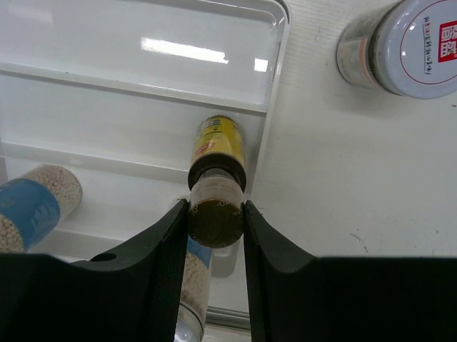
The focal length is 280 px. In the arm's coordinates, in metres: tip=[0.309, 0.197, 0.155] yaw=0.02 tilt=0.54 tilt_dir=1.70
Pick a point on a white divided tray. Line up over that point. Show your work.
White divided tray: at (111, 82)
Where the gripper would land: (216, 206)
Error right in the picture ≈ -0.114 m
Error up in the picture ≈ 0.059 m
Picture right, in the arm's axes = (cos(yaw), sin(yaw)) = (cos(0.02), sin(0.02)) = (1.000, 0.020)
Picture up, in the arm's axes = (-sin(yaw), cos(yaw)) = (-0.020, 1.000)
Move = error right · picture right + error up · picture up = -0.114 · (1.000, 0.020) + 0.059 · (-0.020, 1.000) = (-0.115, 0.057) m
Target = tip + move = (0.309, 0.197) + (-0.115, 0.057) = (0.194, 0.254) m
Length of the move = √((-0.115)² + 0.057²) = 0.128 m
Already lined up (within 0.02 m)? 0.128 ≥ 0.02, so no
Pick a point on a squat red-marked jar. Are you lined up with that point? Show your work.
Squat red-marked jar: at (397, 50)
Where the gripper would land: (216, 206)
Error right in the picture ≈ 0.101 m
Error up in the picture ≈ 0.081 m
Picture right, in the arm's axes = (cos(yaw), sin(yaw)) = (cos(0.02), sin(0.02)) = (1.000, 0.020)
Picture up, in the arm's axes = (-sin(yaw), cos(yaw)) = (-0.020, 1.000)
Move = error right · picture right + error up · picture up = 0.101 · (1.000, 0.020) + 0.081 · (-0.020, 1.000) = (0.099, 0.083) m
Target = tip + move = (0.309, 0.197) + (0.099, 0.083) = (0.408, 0.280) m
Length of the move = √(0.099² + 0.083²) = 0.129 m
Lined up (within 0.02 m)? 0.129 ≥ 0.02, so no
